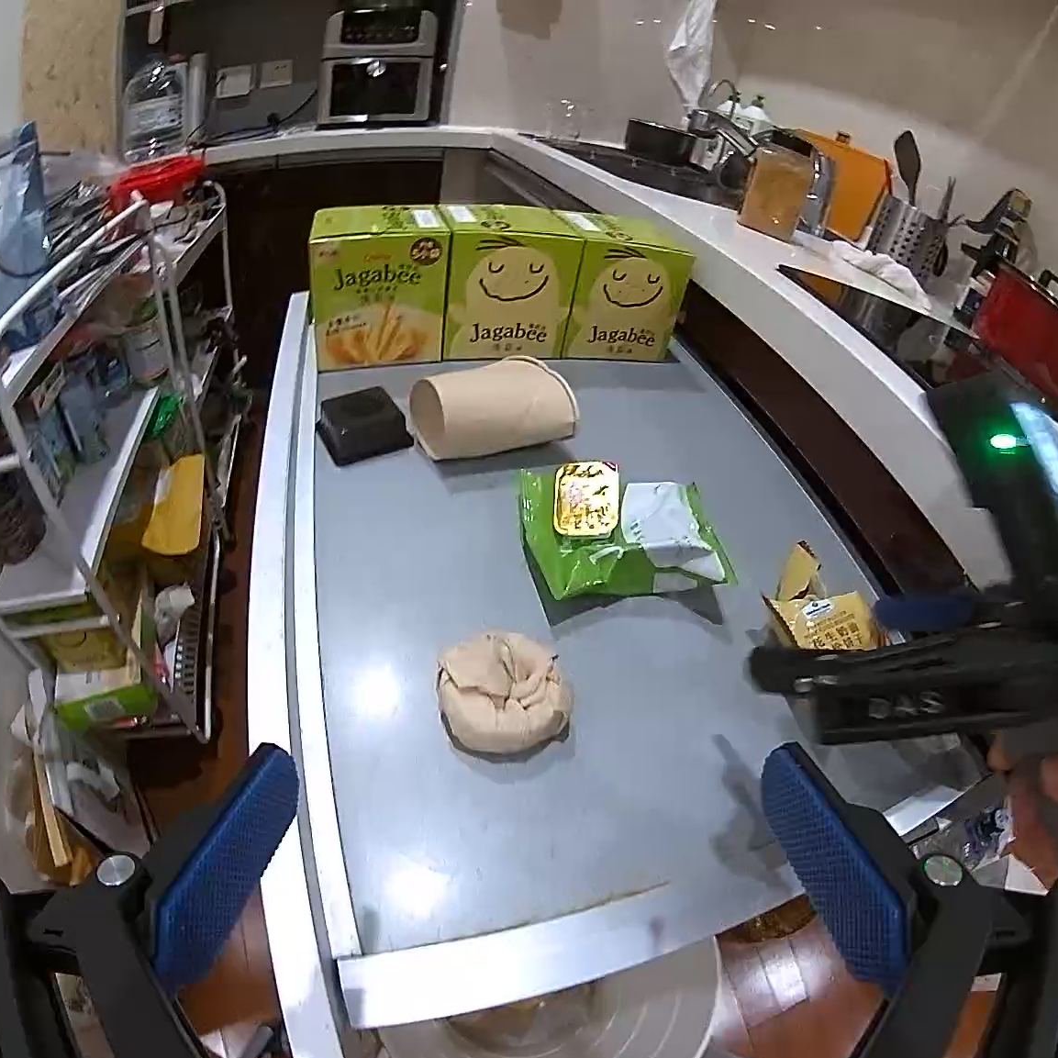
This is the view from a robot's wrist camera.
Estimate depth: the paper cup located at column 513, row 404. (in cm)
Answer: Somewhere near 32.2cm.
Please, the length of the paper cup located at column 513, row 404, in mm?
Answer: I make the paper cup located at column 513, row 404 about 101mm.
